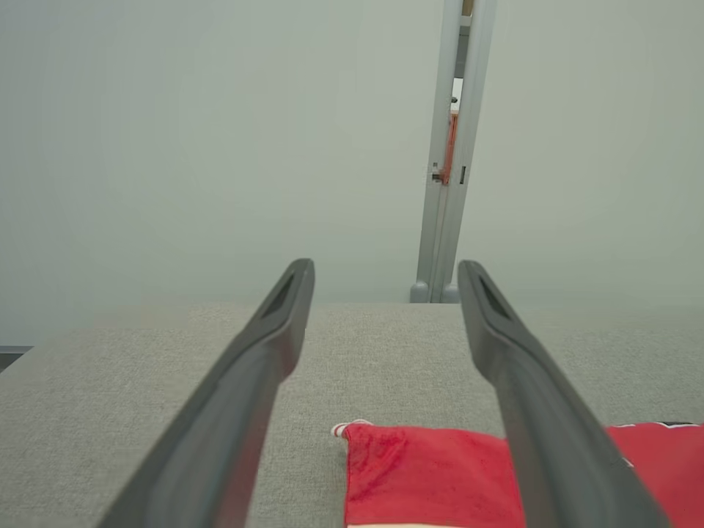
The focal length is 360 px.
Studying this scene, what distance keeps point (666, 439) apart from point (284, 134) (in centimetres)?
66.4

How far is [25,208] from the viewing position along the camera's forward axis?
0.705 meters

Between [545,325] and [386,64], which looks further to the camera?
[386,64]

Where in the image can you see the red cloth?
(420, 470)

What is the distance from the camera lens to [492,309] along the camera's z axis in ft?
0.278

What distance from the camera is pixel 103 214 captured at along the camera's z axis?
716mm

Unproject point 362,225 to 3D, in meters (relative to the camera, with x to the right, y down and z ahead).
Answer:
(0.023, -0.080, 0.741)

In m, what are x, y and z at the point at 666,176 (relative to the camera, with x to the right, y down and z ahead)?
(0.660, -0.183, 0.687)

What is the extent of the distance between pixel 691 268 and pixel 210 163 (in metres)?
1.097

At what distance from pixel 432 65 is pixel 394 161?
18.0cm

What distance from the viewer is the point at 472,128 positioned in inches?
25.65

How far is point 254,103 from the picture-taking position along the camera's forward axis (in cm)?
63.8

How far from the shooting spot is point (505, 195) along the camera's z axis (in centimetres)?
70.5

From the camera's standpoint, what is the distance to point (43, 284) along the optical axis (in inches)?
30.56

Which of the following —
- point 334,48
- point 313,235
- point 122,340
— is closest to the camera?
point 122,340

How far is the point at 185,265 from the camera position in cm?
76.7

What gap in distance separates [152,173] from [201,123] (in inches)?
5.37

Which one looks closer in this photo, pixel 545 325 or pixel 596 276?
pixel 545 325
